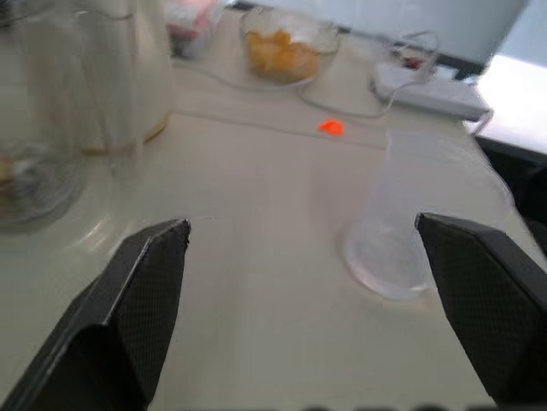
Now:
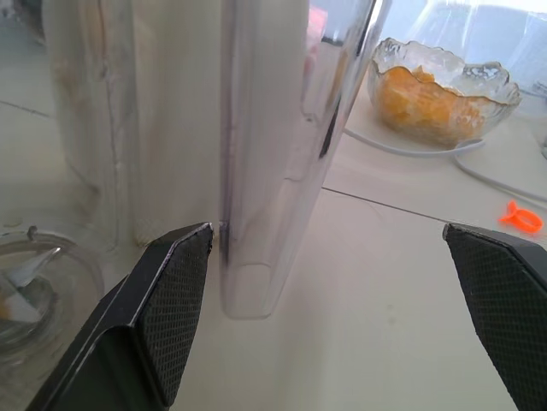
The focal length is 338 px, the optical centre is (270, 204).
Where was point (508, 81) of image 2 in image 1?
[337, 35]
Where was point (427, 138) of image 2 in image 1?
[284, 80]
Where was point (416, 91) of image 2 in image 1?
[268, 47]
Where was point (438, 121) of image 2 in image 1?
[287, 67]
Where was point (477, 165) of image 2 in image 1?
[316, 96]
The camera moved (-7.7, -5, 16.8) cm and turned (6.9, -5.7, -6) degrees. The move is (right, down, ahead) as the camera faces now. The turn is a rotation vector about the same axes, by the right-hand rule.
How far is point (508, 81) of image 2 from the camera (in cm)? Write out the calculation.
Same point in image 1: (337, 35)
Lens distortion: small
With the camera's turn undone = (337, 35) rotated by (-6.9, 5.7, 6) degrees = (383, 89)
Disparity in x = 383 - 508 = -125 px
Pixels from centre = 383 - 270 = 113 px
Depth = (focal length * move right - pixels from centre * move ahead) / disparity = (338 * (-7.7) - 113 * 16.8) / (-125) = (-2602.6 - 1898.4) / (-125) = -4501 / (-125) = 36.0 cm
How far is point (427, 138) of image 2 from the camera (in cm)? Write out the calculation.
Same point in image 1: (284, 80)
Lens distortion: small
With the camera's turn undone = (284, 80) rotated by (-6.9, 5.7, 6) degrees = (327, 127)
Disparity in x = 327 - 427 = -100 px
Pixels from centre = 327 - 270 = 57 px
Depth = (focal length * move right - pixels from centre * move ahead) / disparity = (338 * (-7.7) - 57 * 16.8) / (-100) = (-2602.6 - 957.6) / (-100) = -3560.2 / (-100) = 35.6 cm
